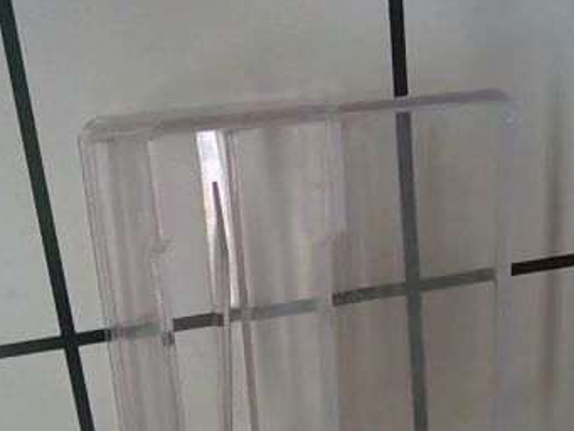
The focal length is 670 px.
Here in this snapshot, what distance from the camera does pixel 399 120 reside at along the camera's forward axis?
191 mm

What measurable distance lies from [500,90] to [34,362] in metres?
0.151

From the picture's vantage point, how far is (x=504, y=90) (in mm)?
197

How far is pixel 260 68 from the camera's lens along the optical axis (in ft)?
0.593

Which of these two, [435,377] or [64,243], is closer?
[64,243]

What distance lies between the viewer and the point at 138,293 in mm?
180

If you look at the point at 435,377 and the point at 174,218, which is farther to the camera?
the point at 435,377

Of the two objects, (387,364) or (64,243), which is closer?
(64,243)

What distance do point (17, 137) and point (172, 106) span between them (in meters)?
0.041

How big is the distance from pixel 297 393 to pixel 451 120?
0.089 metres

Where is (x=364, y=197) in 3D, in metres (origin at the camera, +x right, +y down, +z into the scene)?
(0.021, -0.004, 0.192)

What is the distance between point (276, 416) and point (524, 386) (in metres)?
0.080

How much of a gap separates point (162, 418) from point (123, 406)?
1.2cm

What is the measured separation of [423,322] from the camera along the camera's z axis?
20.1 cm

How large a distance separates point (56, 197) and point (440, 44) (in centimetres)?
11.1

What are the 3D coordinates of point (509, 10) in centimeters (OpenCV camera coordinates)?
(5.9, -5.4, 19.4)

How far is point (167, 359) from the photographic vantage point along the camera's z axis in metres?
0.184

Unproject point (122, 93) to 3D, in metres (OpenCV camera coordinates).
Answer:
(-0.043, -0.031, 0.173)

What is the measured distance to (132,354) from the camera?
182mm

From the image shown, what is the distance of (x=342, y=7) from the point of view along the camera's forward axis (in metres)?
0.183

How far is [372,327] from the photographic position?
7.78 inches
